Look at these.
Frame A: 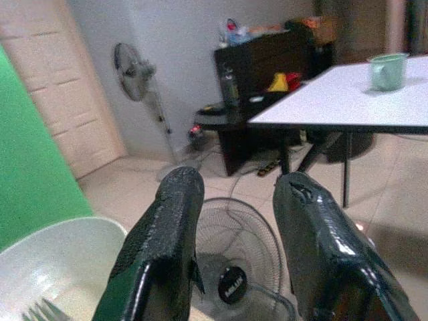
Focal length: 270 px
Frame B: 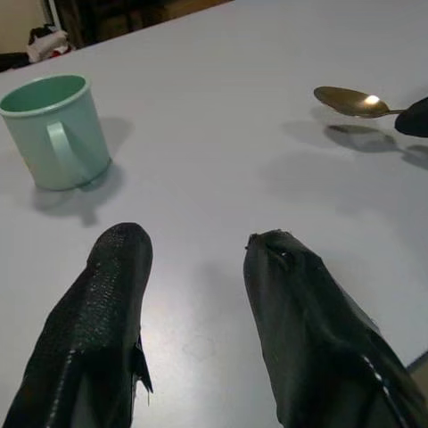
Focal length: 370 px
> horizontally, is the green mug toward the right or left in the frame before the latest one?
Right.
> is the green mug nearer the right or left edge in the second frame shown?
Left.
